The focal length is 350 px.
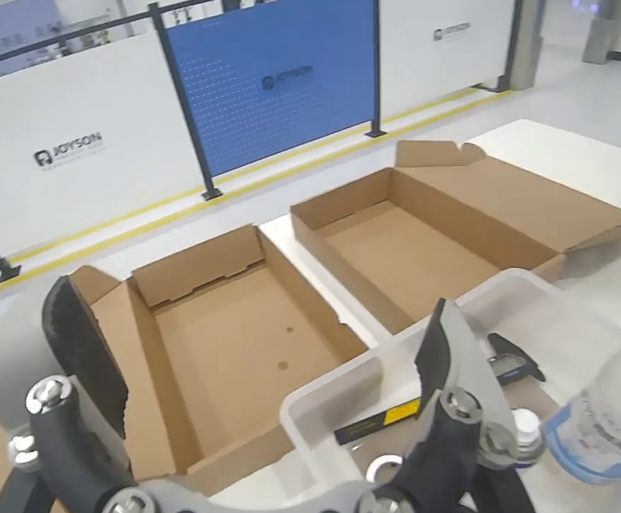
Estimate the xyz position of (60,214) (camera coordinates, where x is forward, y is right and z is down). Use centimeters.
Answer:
(207.0, -162.1, -28.8)

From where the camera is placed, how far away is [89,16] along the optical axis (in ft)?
8.944

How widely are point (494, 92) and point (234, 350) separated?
12.365ft

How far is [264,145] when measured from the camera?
264.4 cm

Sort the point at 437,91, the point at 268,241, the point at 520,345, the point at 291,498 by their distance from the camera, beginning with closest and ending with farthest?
the point at 291,498, the point at 520,345, the point at 268,241, the point at 437,91

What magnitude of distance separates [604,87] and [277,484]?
13.911 feet

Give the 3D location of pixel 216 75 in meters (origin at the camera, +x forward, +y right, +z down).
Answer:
(2.215, -0.591, -1.153)

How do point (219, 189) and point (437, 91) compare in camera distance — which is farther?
point (437, 91)

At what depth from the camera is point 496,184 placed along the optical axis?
2.188 ft

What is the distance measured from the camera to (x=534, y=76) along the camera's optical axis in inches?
133.28

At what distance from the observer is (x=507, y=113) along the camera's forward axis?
299.8 centimetres

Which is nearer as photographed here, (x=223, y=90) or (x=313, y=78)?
(x=223, y=90)

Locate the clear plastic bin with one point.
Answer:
[308, 402]

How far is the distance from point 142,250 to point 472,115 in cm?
271.0

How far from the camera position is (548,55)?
4.121m

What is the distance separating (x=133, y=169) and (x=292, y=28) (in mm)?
1374

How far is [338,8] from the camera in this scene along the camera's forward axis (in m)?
2.389

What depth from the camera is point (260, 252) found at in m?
0.574
